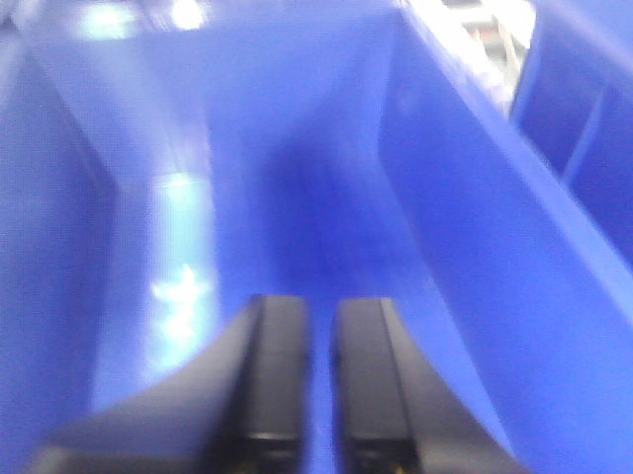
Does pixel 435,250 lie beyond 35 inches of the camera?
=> no
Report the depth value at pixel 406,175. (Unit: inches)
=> About 18.4 inches from the camera.
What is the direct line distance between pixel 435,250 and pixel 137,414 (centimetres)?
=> It comes to 37.7 centimetres.
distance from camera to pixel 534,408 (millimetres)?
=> Roughly 306 millimetres.
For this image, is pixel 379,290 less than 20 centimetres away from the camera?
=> no
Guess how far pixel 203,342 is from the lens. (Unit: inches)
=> Looks like 15.6 inches.
